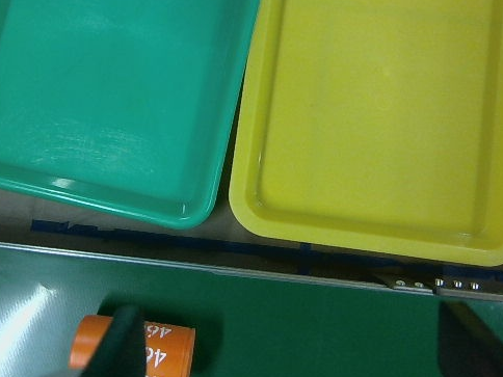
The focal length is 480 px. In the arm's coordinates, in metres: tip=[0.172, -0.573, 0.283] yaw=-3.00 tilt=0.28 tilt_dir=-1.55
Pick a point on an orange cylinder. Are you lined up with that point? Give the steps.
Orange cylinder: pixel (170, 343)
Where the gripper would land: (258, 254)
Gap right in the image ≈ -0.065 m
Gap up in the image ≈ -0.052 m
Image right, in the arm's axes = (cos(yaw), sin(yaw)) = (cos(-3.00), sin(-3.00)) = (-0.990, -0.141)
Image up, in the arm's axes = (-sin(yaw), cos(yaw)) = (0.141, -0.990)
Move = gap right * image right + gap up * image up = -0.065 * (-0.990, -0.141) + (-0.052) * (0.141, -0.990) = (0.057, 0.061) m
Goal = tip + move = (0.172, -0.573) + (0.057, 0.061) = (0.229, -0.512) m
Distance to move = sqrt(0.057^2 + 0.061^2) = 0.083 m
Lined up (within 0.02 m)? 0.083 >= 0.02, so no
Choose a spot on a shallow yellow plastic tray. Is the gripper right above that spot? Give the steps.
Shallow yellow plastic tray: pixel (388, 122)
Where the gripper would land: (258, 254)
Gap right in the image ≈ 0.124 m
Gap up in the image ≈ 0.119 m
Image right, in the arm's axes = (cos(yaw), sin(yaw)) = (cos(-3.00), sin(-3.00)) = (-0.990, -0.141)
Image up, in the arm's axes = (-sin(yaw), cos(yaw)) = (0.141, -0.990)
Move = gap right * image right + gap up * image up = 0.124 * (-0.990, -0.141) + 0.119 * (0.141, -0.990) = (-0.106, -0.135) m
Goal = tip + move = (0.172, -0.573) + (-0.106, -0.135) = (0.066, -0.708) m
Distance to move = sqrt((-0.106)^2 + (-0.135)^2) = 0.172 m
Lined up (within 0.02 m)? 0.172 >= 0.02, so no
